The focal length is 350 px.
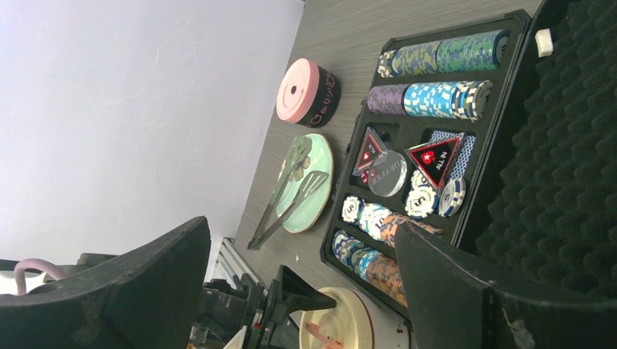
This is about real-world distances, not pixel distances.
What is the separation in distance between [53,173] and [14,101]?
0.547ft

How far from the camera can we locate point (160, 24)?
32.56 inches

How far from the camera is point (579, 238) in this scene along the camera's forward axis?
0.691 ft

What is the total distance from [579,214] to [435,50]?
0.241m

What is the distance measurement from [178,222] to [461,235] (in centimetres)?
80.0

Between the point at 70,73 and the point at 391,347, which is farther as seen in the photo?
the point at 70,73

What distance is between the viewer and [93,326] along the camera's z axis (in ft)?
0.219

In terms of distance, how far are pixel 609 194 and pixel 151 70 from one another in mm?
882

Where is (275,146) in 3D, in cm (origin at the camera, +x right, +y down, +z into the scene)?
(-8.2, -6.9, 86.0)

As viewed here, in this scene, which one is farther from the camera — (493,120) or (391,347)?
(391,347)

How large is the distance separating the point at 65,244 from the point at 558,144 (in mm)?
978

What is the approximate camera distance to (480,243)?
0.308 meters

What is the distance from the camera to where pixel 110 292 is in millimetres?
73

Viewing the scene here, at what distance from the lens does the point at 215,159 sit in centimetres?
95.4

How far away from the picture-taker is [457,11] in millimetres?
465

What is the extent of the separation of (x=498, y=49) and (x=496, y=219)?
16.5 centimetres

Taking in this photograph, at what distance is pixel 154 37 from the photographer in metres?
0.826

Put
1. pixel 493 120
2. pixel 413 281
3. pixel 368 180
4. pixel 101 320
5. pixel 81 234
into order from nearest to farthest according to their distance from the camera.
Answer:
pixel 101 320 < pixel 413 281 < pixel 493 120 < pixel 368 180 < pixel 81 234

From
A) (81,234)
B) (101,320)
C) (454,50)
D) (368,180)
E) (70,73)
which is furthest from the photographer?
(81,234)

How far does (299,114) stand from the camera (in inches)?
25.47

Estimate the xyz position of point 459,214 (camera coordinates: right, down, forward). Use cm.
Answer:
(14.6, 3.8, 33.2)

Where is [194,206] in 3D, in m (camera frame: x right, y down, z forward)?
(-0.314, 0.088, 0.953)

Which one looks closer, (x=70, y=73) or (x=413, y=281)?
(x=413, y=281)
